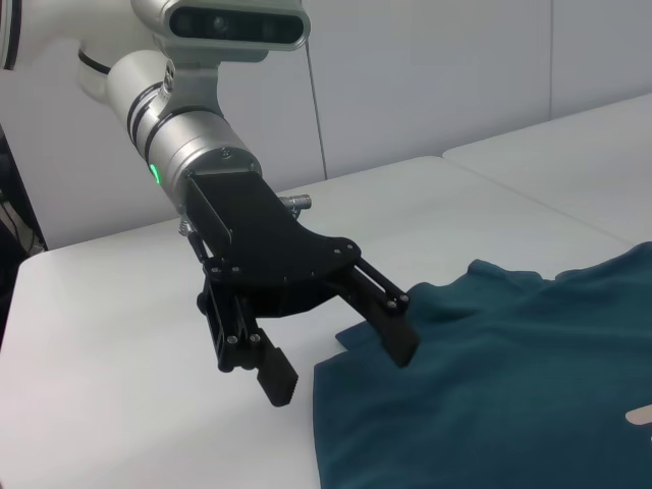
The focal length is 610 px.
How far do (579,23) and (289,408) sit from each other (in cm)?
78.9

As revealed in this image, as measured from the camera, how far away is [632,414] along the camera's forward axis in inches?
15.62

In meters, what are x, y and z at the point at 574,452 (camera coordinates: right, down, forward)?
(0.146, 0.125, 0.376)

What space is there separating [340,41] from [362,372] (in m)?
0.529

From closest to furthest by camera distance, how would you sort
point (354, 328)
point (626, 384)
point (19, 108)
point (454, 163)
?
point (626, 384) → point (354, 328) → point (19, 108) → point (454, 163)

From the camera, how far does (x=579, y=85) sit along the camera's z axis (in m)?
0.994

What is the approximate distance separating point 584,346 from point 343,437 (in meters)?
0.193

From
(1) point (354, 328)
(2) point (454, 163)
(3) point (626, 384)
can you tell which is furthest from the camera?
(2) point (454, 163)

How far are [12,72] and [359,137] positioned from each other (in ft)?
1.488

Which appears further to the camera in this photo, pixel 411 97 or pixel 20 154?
pixel 411 97

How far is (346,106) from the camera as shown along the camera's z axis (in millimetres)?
887

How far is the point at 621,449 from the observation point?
14.67 inches

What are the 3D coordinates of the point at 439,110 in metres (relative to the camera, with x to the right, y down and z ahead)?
(0.162, -0.204, 0.933)

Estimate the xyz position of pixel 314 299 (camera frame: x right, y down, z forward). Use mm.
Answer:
(-10, 29, 336)

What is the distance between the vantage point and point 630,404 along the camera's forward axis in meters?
0.404

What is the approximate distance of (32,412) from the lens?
0.497 meters

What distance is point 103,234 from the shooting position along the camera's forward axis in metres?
0.834

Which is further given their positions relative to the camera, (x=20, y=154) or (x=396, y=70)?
(x=396, y=70)

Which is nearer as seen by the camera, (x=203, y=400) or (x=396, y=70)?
(x=203, y=400)

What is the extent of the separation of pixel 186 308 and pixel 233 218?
0.287 meters

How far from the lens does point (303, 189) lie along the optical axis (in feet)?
2.885

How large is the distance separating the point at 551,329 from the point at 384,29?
0.533 m

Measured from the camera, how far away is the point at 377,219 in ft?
2.442
